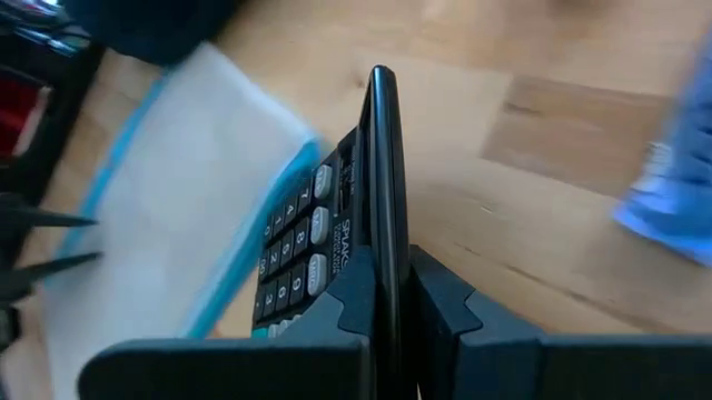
Operator: Give me the range from the camera to the black calculator at (333, 211). In cm, please.
Robot: 14.1
Operator: the depth at the point at (25, 368), in cm?
Robot: 39.7
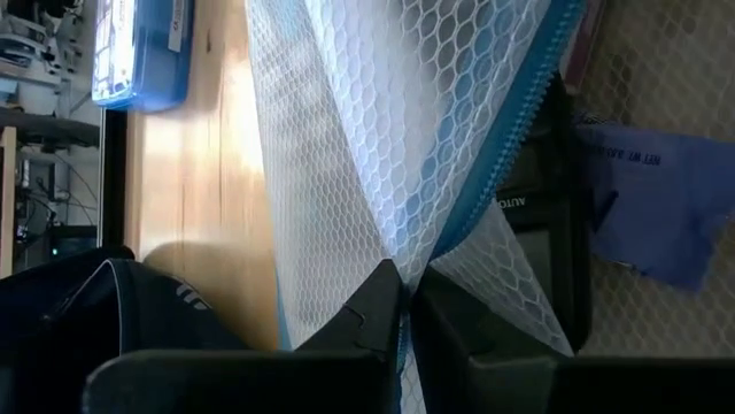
Operator: Give me the range from the camera to the point at (672, 315). In cm, please.
Robot: 10.6
Operator: the depth at the blue cloth at (659, 201), in cm?
Robot: 10.8
